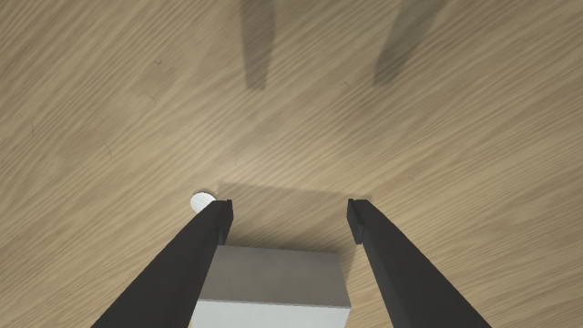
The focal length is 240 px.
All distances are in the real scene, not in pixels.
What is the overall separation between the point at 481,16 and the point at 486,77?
0.109 ft

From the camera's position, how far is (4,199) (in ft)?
0.540

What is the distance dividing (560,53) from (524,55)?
0.021 metres

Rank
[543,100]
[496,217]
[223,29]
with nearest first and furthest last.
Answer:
[223,29] → [543,100] → [496,217]

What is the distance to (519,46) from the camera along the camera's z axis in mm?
134

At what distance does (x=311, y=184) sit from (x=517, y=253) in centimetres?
18.6

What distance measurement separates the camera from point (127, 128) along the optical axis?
0.147 m

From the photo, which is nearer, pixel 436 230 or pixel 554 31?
pixel 554 31

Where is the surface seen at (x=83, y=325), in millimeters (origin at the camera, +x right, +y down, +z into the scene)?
(-190, 148, 222)

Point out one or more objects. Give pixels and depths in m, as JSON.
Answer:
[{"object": "box", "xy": [272, 290], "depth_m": 0.157}, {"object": "coin", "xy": [201, 200], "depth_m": 0.168}]

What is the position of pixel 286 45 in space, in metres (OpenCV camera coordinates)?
(-0.003, -0.064, 0.131)

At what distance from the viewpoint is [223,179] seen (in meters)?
0.163

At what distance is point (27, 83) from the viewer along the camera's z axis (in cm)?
13.5

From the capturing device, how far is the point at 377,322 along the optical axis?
23.3cm

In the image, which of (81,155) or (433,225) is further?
(433,225)

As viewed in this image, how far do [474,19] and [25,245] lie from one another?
330mm

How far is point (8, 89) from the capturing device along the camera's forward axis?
0.445 ft

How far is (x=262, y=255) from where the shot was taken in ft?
0.597
